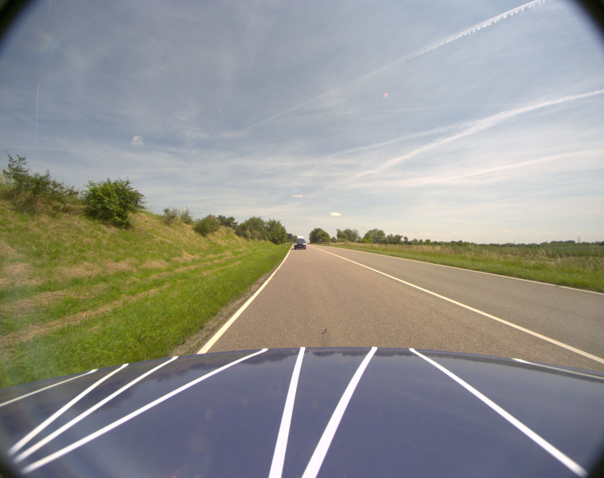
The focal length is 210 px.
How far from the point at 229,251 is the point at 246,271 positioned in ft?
27.2

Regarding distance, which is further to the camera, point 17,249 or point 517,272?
point 517,272

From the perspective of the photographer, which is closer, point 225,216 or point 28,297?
point 28,297

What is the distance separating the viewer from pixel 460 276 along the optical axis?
337 inches

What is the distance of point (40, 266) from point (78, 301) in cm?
180

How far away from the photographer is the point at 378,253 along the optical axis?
67.5ft

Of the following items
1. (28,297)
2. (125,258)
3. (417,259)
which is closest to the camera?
(28,297)

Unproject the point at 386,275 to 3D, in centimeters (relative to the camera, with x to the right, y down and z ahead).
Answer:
(359, 148, 919)

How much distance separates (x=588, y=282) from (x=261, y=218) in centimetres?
6534

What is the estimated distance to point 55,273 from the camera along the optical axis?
5669 mm

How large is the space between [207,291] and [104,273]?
12.0 feet

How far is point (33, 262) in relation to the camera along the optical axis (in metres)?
5.61

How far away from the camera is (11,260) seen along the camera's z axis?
17.2ft

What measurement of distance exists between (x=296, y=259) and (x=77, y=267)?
1287 centimetres

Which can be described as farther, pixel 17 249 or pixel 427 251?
pixel 427 251

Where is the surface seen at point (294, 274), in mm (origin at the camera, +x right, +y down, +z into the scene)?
(-394, 1539, 10028)

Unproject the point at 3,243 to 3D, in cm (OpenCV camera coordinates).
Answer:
(-787, 4, 557)

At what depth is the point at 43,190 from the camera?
7.13 metres

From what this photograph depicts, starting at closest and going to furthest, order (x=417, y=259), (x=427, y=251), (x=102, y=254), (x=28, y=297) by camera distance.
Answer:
(x=28, y=297) < (x=102, y=254) < (x=417, y=259) < (x=427, y=251)

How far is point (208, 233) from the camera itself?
700 inches

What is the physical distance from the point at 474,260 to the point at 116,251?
17.7m

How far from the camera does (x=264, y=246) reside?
38.9m

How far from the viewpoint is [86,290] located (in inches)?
220
